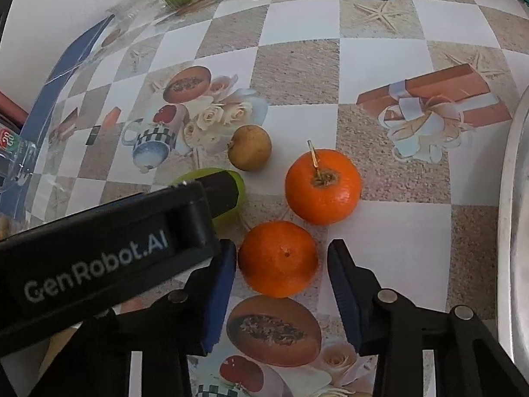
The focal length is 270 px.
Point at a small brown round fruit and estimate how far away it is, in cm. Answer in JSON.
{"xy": [249, 148], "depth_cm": 14.4}
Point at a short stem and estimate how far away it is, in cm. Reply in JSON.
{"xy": [315, 161], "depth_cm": 11.4}
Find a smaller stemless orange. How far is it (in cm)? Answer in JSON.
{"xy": [277, 257], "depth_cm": 11.0}
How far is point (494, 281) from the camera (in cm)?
9.6
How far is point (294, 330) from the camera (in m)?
0.122
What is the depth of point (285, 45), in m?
0.190
